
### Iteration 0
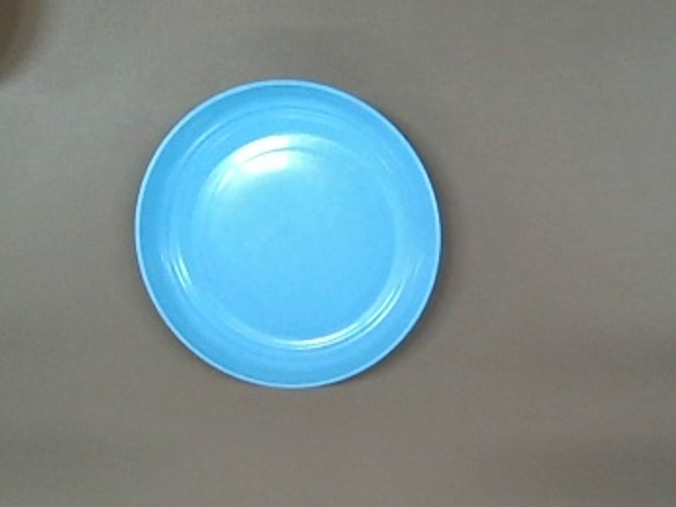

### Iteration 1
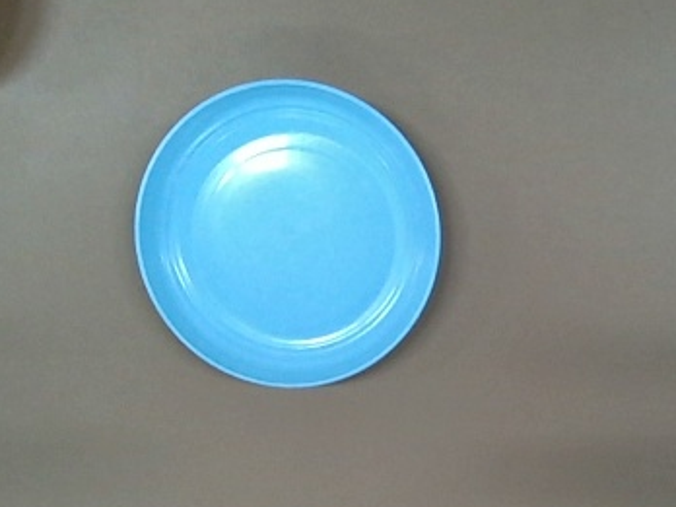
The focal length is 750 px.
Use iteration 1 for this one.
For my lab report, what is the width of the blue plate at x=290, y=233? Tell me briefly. The blue plate at x=290, y=233: about 7.9 in.
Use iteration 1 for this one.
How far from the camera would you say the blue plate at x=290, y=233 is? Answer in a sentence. That's 19.9 in.
